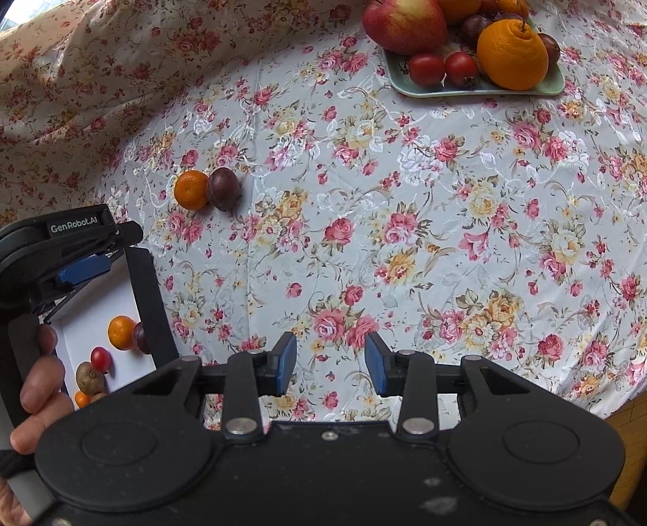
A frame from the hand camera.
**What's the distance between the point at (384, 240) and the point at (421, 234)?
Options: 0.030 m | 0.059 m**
0.030 m

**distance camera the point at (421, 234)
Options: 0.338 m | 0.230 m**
0.230 m

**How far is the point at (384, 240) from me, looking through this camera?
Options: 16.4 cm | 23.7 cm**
23.7 cm

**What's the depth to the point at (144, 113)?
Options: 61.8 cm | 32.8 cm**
32.8 cm

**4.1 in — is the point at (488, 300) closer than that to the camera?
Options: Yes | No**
No

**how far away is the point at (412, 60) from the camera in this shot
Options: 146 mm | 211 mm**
211 mm

